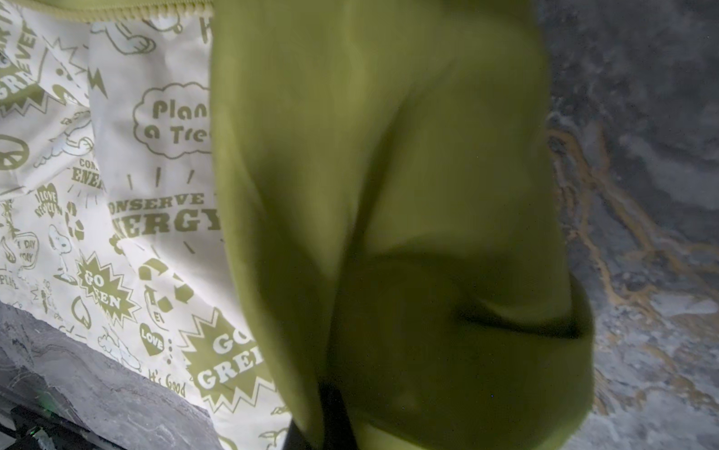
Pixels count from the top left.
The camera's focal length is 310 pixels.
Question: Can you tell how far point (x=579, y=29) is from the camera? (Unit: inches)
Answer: around 4.5 inches

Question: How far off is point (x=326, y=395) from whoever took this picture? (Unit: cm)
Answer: around 8.5 centimeters

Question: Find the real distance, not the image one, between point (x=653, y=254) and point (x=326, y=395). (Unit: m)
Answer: around 0.121 meters

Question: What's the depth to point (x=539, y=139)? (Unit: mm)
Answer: around 115 millimeters

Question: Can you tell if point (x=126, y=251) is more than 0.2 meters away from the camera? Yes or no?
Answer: no

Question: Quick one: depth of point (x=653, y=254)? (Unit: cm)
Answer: around 12.1 centimeters

